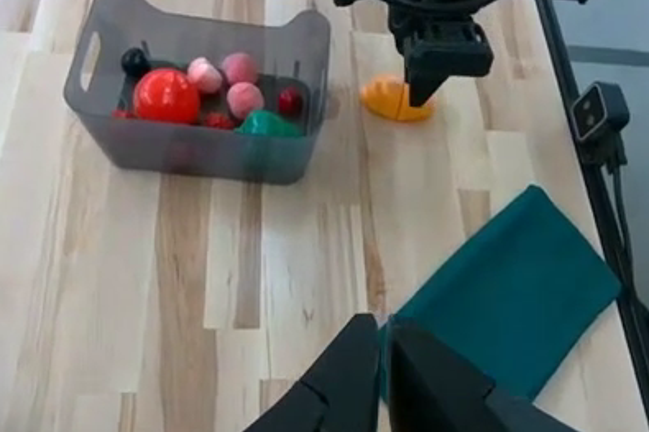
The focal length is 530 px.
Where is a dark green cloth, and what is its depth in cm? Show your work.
Location: (515, 294)
Edges: (461, 250), (567, 352)
Size in pixels = √((567 - 461)² + (352 - 250)²) = 147 px
True size ≈ 12.2 cm
Depth = focal length · true size / size in pixels = 530 · 12.2 / 147 = 44.0 cm
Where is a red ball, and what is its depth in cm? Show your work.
Location: (165, 91)
Edges: (135, 92), (199, 98)
Size in pixels = √((199 - 135)² + (98 - 92)²) = 64 px
True size ≈ 5.3 cm
Depth = focal length · true size / size in pixels = 530 · 5.3 / 64 = 43.9 cm
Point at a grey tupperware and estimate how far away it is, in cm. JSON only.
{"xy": [143, 145], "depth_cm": 42.3}
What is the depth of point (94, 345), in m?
0.399
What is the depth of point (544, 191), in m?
0.514
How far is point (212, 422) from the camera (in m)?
0.389
